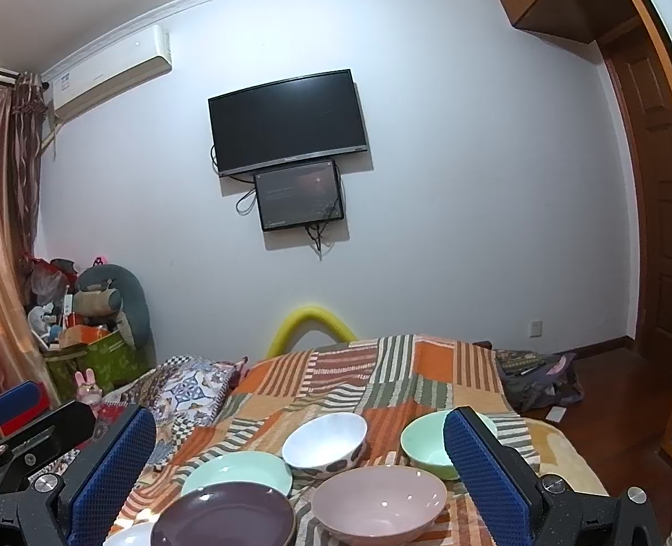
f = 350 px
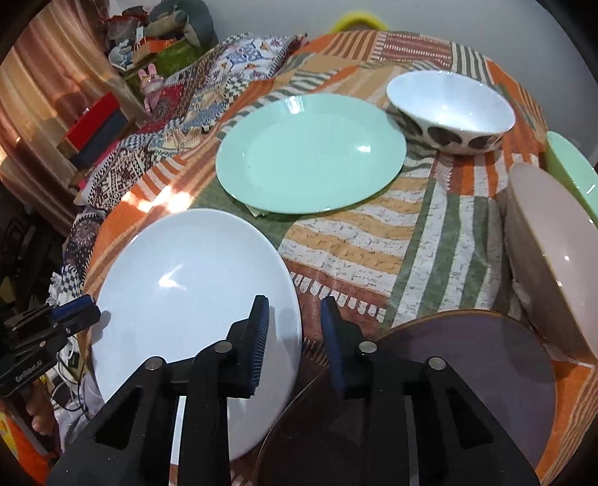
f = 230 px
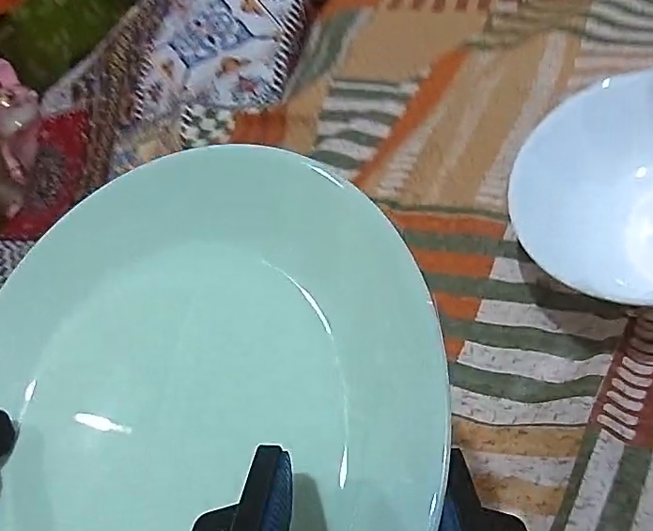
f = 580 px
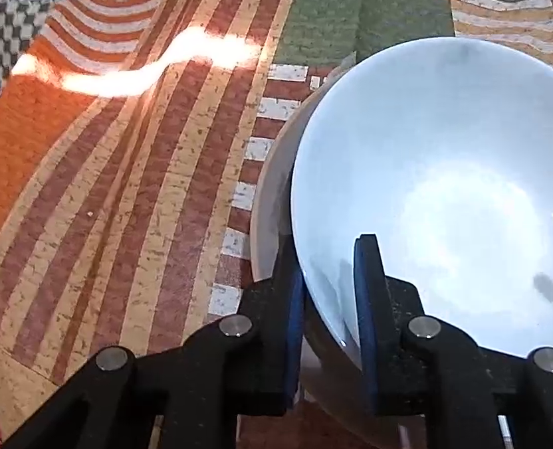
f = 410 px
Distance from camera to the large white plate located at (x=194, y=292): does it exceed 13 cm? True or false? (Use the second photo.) True
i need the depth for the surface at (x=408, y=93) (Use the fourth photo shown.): About 13.8 cm
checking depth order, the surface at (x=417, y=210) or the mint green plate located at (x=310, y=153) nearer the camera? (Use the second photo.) The surface at (x=417, y=210)
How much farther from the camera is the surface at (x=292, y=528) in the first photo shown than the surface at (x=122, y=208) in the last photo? 15.7 cm
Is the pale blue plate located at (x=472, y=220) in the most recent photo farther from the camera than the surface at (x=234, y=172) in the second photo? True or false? False
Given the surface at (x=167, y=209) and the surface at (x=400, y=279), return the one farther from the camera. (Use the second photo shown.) The surface at (x=167, y=209)
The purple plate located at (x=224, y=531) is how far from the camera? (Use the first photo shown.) About 33.9 cm
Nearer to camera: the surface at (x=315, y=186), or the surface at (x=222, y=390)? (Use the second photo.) The surface at (x=222, y=390)
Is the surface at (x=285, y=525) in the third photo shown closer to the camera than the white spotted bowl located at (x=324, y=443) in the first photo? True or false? True
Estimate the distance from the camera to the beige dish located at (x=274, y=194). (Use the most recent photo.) About 14.2 cm
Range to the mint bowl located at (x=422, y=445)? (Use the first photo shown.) About 47.4 cm
